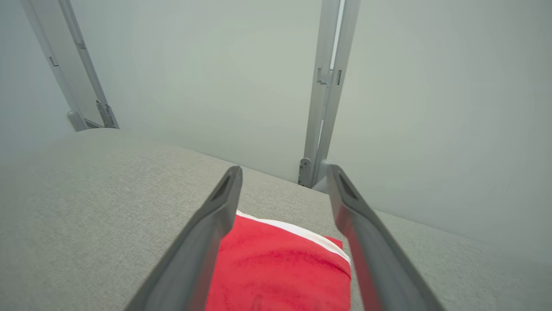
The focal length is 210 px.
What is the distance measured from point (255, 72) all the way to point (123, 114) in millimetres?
659

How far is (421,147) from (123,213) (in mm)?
568

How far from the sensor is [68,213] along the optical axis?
0.277m

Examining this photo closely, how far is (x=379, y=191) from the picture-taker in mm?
572

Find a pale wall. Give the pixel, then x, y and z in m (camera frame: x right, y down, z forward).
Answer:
(216, 65), at (-0.157, -0.239, 0.564)

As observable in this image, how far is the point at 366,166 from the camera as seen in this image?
0.548m

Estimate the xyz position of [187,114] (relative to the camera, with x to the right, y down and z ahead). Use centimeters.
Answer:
(-29.2, -13.4, 70.5)

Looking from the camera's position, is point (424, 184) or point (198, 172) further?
point (424, 184)

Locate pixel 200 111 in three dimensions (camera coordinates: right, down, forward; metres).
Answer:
(-0.238, -0.137, 0.675)

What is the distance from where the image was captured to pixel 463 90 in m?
0.382

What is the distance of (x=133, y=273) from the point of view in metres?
0.218

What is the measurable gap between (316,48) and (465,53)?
0.266 metres

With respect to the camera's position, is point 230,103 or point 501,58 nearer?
point 501,58

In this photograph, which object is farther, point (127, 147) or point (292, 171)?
point (292, 171)

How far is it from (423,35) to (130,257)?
555 mm

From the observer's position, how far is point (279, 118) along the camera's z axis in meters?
0.576

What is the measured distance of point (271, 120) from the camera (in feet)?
1.936

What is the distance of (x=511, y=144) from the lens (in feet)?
1.270
